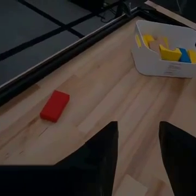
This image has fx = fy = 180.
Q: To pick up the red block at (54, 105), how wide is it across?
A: Roughly 0.034 m.
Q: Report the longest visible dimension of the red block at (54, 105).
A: Roughly 0.062 m.
